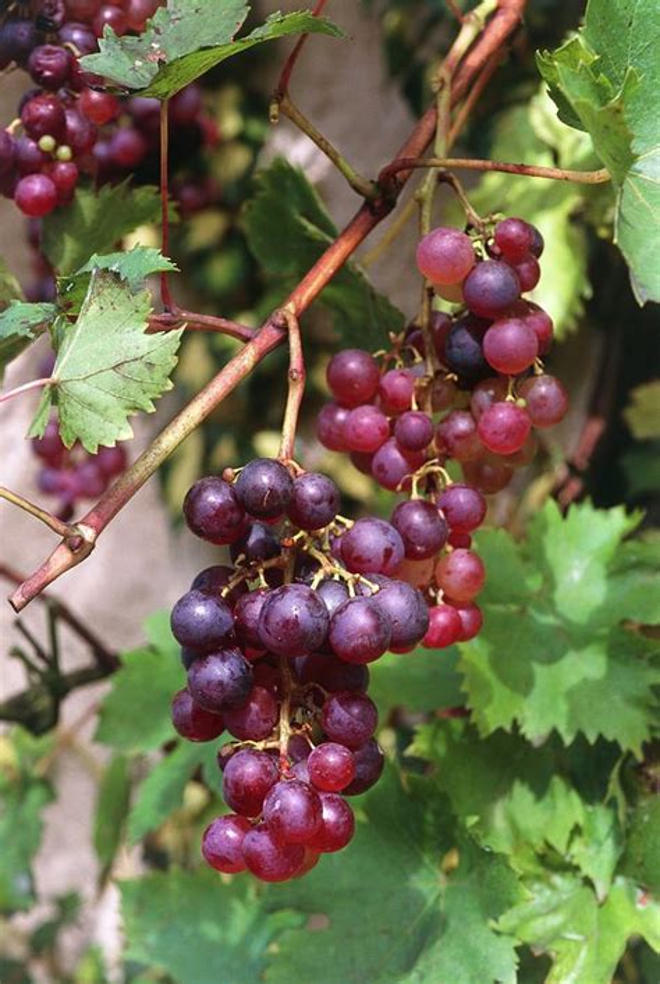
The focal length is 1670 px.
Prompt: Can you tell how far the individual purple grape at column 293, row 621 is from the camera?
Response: 16.8 inches

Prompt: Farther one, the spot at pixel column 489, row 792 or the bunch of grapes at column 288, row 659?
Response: the spot at pixel column 489, row 792

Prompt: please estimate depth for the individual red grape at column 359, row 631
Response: 17.0 inches

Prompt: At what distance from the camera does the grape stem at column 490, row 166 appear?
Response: 19.0 inches

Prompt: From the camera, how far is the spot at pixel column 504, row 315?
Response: 19.7 inches

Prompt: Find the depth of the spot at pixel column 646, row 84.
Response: 18.7 inches

